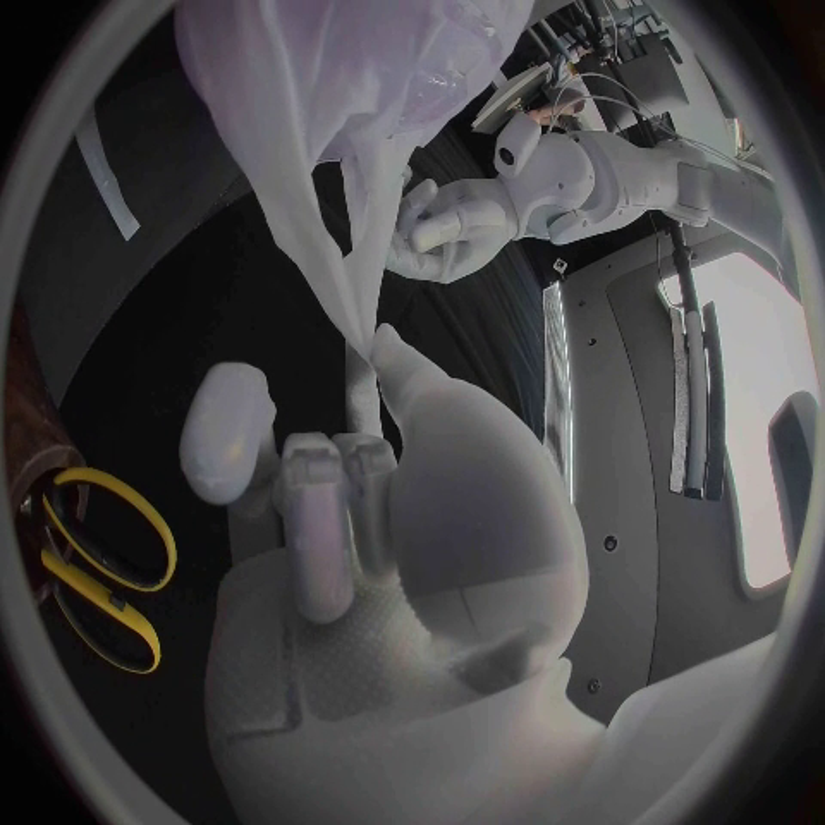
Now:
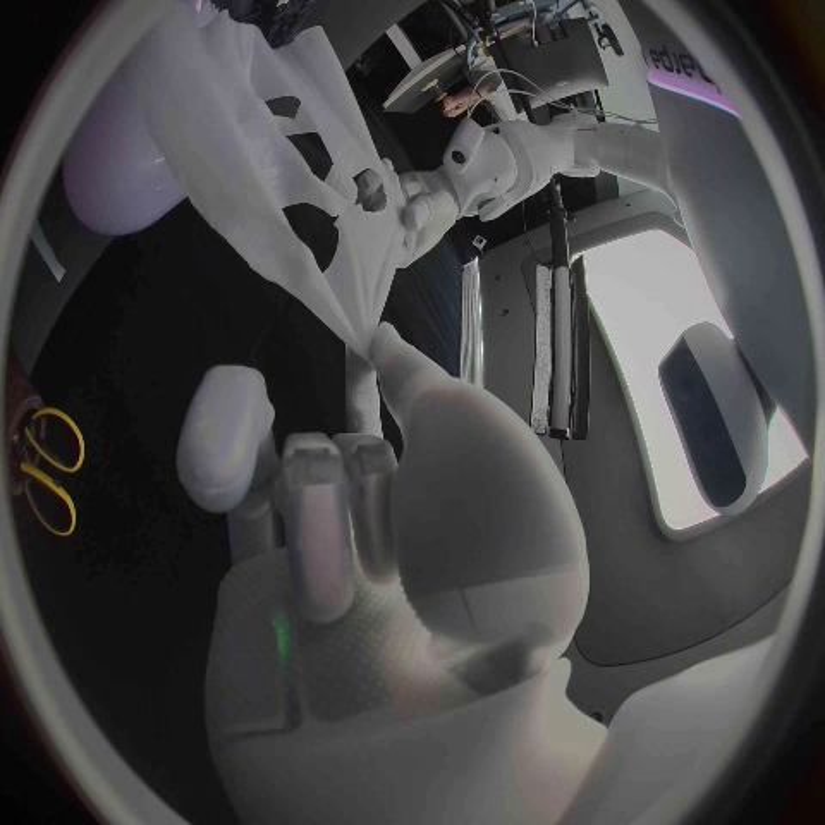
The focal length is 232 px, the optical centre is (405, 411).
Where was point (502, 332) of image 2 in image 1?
[586, 364]
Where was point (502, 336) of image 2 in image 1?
[586, 367]
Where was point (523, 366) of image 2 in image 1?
[606, 404]
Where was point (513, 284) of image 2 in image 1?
[598, 313]
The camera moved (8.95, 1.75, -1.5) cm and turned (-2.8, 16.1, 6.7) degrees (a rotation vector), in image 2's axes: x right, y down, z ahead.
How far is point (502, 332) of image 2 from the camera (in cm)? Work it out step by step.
Match in image 1: (586, 364)
Lens distortion: too large to triangulate
Depth by eye ≈ 179.3 cm
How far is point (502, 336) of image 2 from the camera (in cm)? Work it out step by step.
Match in image 1: (586, 367)
Lens distortion: too large to triangulate
Depth by eye ≈ 177.6 cm
